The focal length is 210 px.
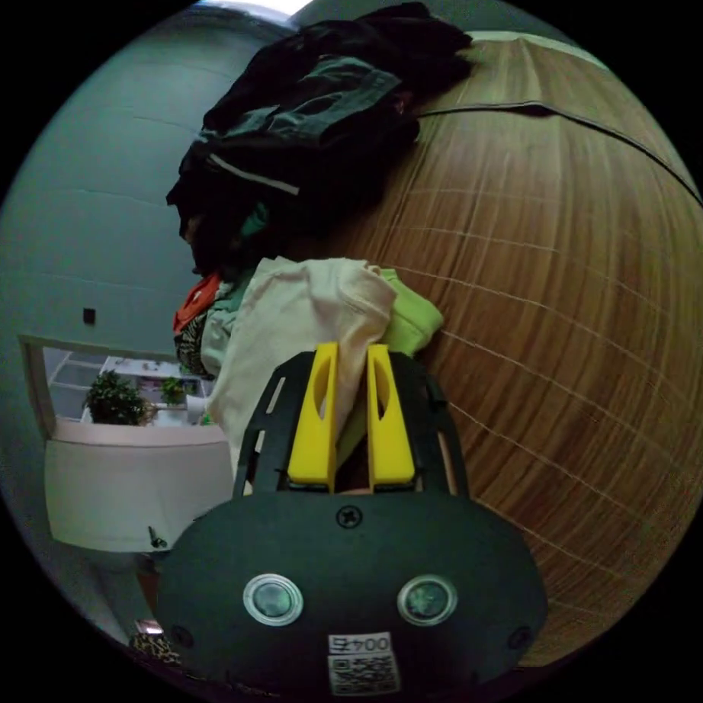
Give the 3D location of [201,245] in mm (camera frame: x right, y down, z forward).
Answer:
(-421, -299, 469)

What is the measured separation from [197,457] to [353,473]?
206.9 centimetres

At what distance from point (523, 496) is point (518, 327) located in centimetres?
15.7

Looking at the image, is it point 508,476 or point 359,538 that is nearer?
point 359,538

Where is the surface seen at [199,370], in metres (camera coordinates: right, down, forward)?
(-0.422, 0.052, 0.501)

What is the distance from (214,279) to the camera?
47.8 centimetres

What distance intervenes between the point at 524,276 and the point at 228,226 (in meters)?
0.56

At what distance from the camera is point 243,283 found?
476 mm

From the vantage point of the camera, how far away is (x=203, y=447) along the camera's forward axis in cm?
155.5

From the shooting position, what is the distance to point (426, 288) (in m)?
0.22

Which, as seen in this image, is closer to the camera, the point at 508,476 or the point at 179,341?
the point at 508,476

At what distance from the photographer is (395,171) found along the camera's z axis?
0.26m

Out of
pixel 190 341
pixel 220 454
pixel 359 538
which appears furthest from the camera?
pixel 220 454

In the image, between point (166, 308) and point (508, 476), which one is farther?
point (166, 308)

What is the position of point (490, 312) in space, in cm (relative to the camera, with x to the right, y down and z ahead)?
(13.1, -3.8, 17.4)

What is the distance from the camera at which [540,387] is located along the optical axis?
5.39 inches

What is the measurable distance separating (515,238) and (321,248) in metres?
0.32

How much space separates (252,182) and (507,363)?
19.14 inches

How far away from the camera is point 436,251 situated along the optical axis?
0.22 metres

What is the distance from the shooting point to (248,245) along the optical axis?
0.42 meters

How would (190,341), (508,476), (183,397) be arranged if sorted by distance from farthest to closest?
(183,397) > (190,341) > (508,476)

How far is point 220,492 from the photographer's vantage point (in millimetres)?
1644

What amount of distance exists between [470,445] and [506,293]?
0.483 feet
